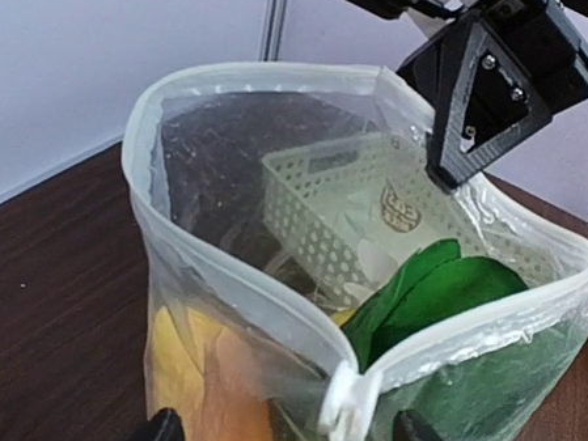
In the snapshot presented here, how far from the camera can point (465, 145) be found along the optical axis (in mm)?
179

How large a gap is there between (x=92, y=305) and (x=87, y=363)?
0.06m

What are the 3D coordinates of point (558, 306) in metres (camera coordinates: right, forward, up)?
(0.079, 0.114, -0.026)

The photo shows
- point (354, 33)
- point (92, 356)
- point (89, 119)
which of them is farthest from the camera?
point (354, 33)

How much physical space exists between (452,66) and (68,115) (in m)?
0.50

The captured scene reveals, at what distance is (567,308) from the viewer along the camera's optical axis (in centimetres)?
11.7

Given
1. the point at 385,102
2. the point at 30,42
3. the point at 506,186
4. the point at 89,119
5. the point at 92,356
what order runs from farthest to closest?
1. the point at 506,186
2. the point at 89,119
3. the point at 30,42
4. the point at 92,356
5. the point at 385,102

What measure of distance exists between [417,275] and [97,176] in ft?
1.55

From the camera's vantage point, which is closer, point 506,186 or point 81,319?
point 81,319

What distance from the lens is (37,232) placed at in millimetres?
418

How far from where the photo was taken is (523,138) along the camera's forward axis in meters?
0.19

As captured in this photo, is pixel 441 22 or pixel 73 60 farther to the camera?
pixel 73 60

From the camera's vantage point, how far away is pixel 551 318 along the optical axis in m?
0.11

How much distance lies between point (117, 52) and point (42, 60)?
0.391ft

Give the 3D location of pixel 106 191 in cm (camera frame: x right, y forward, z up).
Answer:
(-22.3, 49.2, 3.3)

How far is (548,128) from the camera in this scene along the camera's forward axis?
663mm

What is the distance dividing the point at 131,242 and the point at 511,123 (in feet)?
1.22

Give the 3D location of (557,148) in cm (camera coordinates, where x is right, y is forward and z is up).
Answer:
(46.0, 66.9, 12.2)

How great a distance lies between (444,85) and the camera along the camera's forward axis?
0.592 feet

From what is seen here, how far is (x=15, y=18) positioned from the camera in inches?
15.02

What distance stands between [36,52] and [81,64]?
0.07 m

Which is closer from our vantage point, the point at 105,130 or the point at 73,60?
the point at 73,60

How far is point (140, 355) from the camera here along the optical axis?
33.7cm
